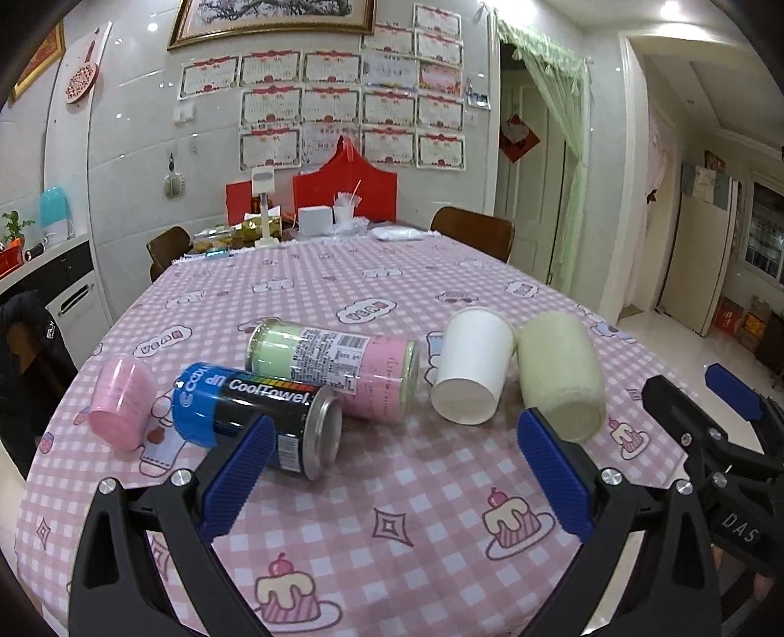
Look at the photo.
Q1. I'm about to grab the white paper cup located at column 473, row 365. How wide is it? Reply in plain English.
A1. 5.8 cm or so.

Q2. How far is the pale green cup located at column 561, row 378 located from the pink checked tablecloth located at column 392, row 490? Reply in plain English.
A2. Straight line: 14.2 cm.

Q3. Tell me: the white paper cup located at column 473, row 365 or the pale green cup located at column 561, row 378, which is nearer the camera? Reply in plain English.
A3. I'd say the pale green cup.

